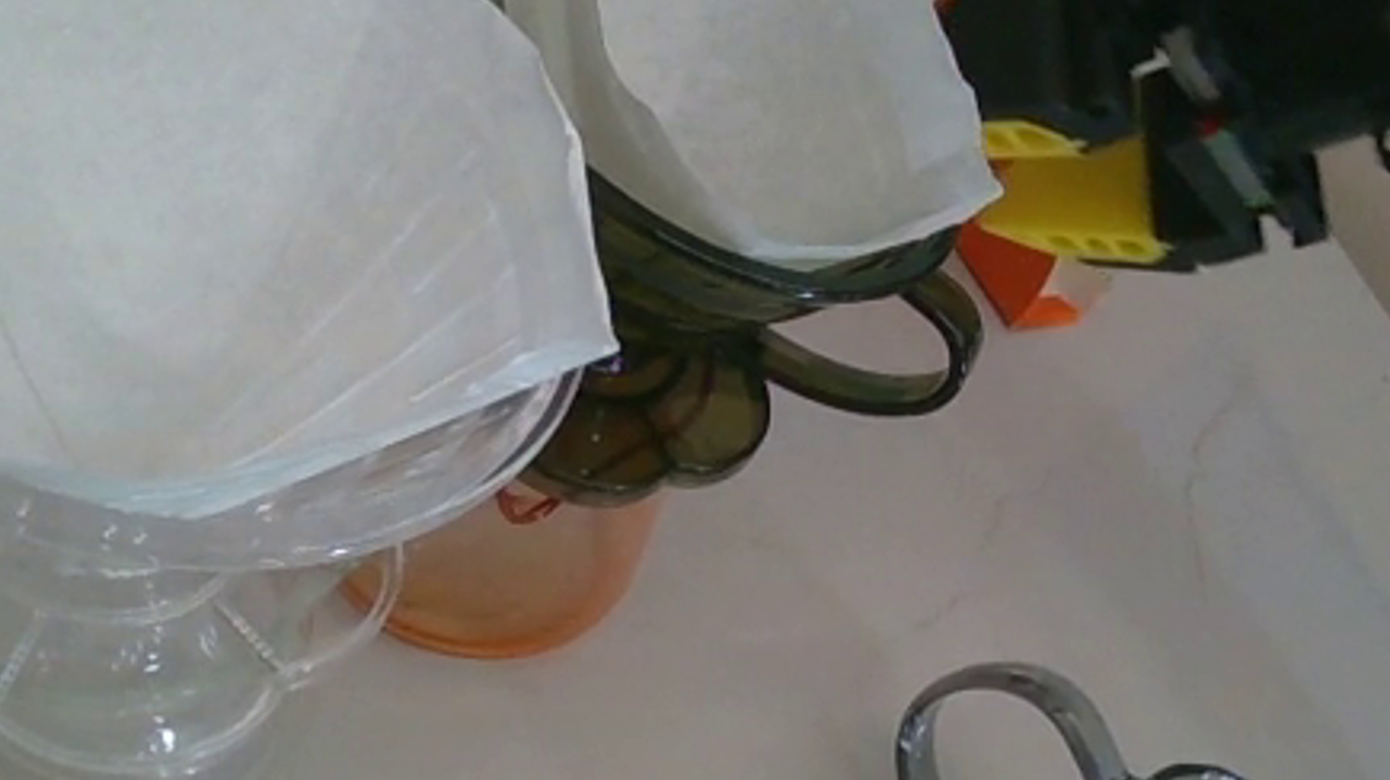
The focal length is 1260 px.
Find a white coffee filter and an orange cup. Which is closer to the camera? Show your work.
White coffee filter: pixel (100, 167), depth ≈ 17.7 cm
Orange cup: pixel (509, 599), depth ≈ 33.8 cm
Depths: 17.7 < 33.8
Closer: white coffee filter
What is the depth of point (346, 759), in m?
0.300
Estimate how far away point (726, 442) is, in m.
0.283
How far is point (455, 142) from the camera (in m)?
0.186
